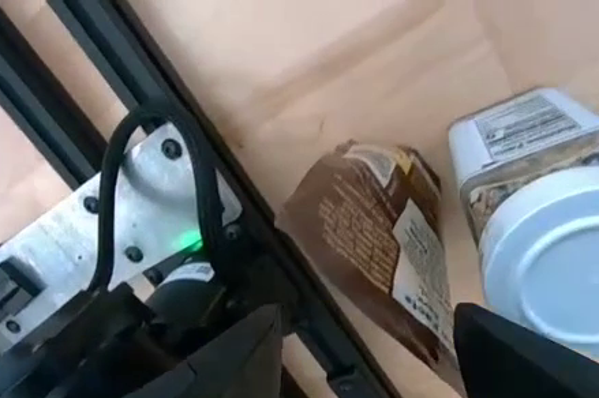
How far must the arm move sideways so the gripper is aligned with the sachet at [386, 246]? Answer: right by 0.007 meters
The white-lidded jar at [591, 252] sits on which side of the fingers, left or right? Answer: right
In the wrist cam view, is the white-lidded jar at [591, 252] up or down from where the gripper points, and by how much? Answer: up by 0.024 meters
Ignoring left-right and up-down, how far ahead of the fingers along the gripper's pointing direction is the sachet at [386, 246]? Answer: 0.015 meters
